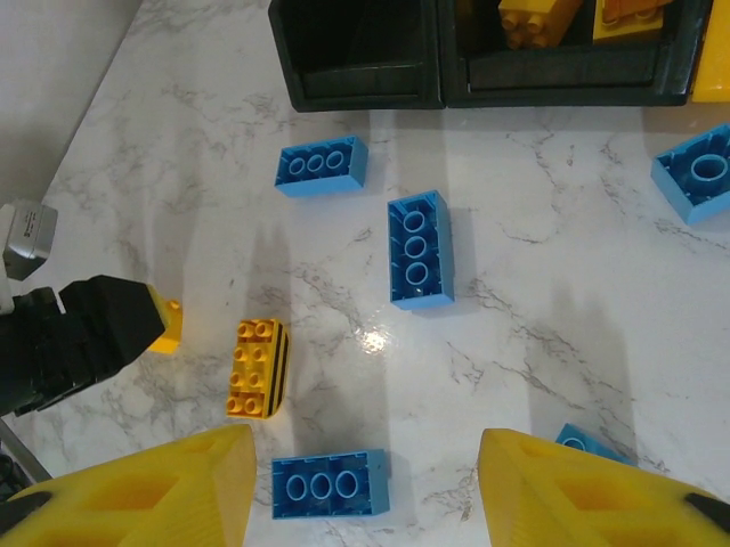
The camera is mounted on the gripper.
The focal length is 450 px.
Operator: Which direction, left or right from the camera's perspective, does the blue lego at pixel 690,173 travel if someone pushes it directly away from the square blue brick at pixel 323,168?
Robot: right
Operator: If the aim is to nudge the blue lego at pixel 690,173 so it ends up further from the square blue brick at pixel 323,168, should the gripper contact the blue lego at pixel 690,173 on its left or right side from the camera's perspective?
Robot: left
